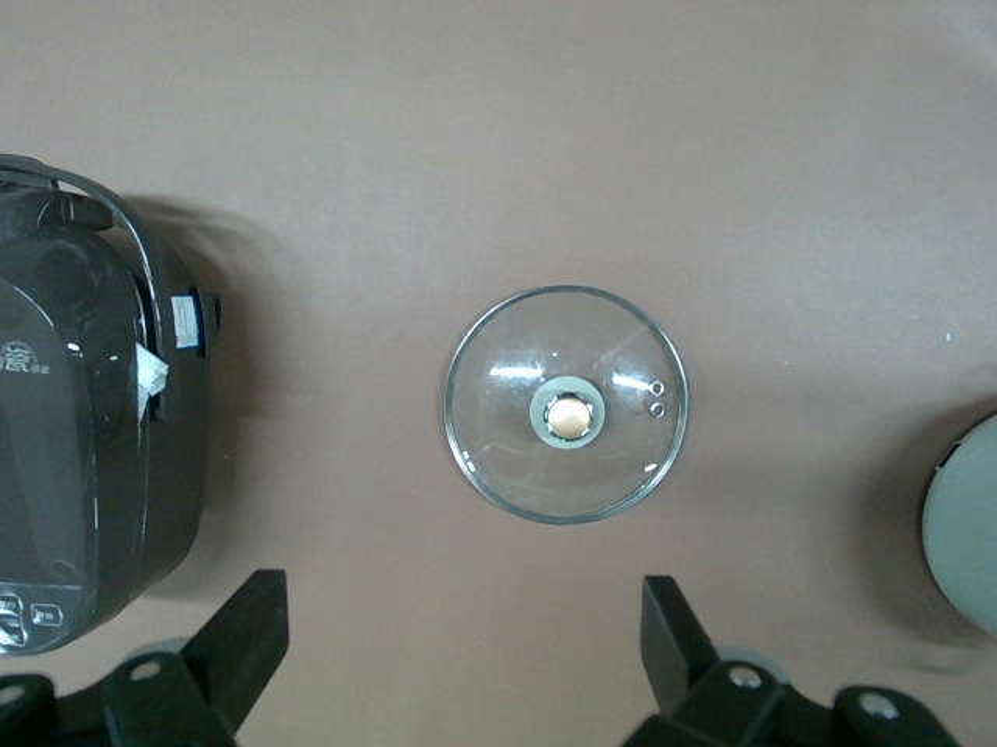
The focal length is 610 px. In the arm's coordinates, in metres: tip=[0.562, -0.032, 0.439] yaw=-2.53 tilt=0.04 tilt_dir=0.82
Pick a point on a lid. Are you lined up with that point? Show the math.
Lid: at (566, 403)
Going straight down, the gripper lands at: (512, 399)
Error right in the picture ≈ 0.051 m
Error up in the picture ≈ 0.002 m
Picture right, in the arm's axes = (cos(yaw), sin(yaw)) = (cos(-2.53), sin(-2.53)) = (-0.819, -0.574)
Picture up, in the arm's axes = (-sin(yaw), cos(yaw)) = (0.574, -0.819)
Move = error right × picture right + error up × picture up = 0.051 × (-0.819, -0.574) + 0.002 × (0.574, -0.819) = (-0.041, -0.031) m
Goal = tip + move = (0.562, -0.032) + (-0.041, -0.031) = (0.521, -0.063) m
Length of the move = √((-0.041)² + (-0.031)²) = 0.051 m
Lined up (within 0.02 m)? 0.051 ≥ 0.02, so no
